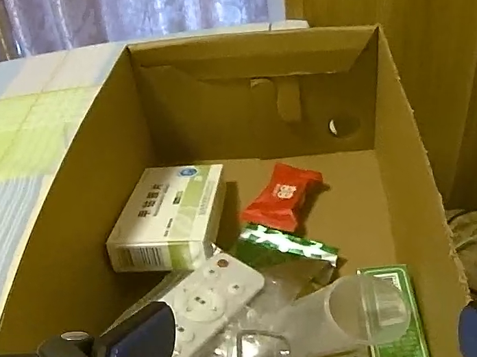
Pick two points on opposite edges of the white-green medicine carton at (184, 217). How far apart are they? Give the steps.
True size: about 7.7 cm
Edges: (116, 221), (221, 216)
Size in pixels = sqrt((221 - 116)^2 + (221 - 216)^2) = 105 px
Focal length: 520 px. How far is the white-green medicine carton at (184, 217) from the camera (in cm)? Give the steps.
Depth = focal length * true size / size in pixels = 520 * 7.7 / 105 = 38.1 cm
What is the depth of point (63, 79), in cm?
60.9
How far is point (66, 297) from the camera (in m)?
0.27
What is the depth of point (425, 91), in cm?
80.8
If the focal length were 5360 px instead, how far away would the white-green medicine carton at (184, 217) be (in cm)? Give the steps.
Depth = focal length * true size / size in pixels = 5360 * 7.7 / 105 = 393.1 cm
